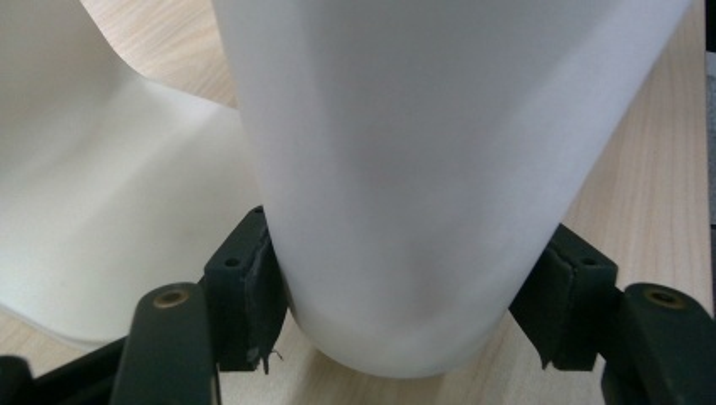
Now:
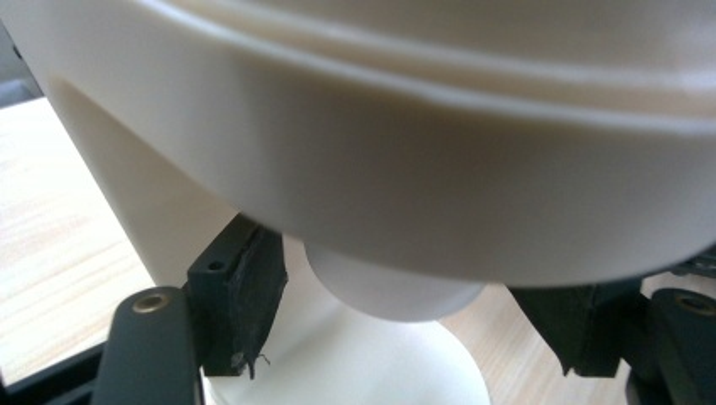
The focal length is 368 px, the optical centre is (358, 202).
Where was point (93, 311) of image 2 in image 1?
out of view
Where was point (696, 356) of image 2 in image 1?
on the gripper
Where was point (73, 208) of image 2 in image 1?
out of view
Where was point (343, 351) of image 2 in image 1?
[101, 168]
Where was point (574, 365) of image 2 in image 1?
on the gripper
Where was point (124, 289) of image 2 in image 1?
out of view
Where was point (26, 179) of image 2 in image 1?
out of view
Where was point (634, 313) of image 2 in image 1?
on the gripper
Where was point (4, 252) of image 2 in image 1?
out of view
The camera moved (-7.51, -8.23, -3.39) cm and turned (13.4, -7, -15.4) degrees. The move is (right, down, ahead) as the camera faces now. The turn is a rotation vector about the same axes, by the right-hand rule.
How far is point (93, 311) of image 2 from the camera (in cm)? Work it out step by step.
Match in image 1: out of view, so can't triangulate
Depth ~ 21.1 cm
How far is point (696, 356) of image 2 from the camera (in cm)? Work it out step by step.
Match in image 1: it moves with the camera, so can't triangulate
Depth ~ 5.3 cm
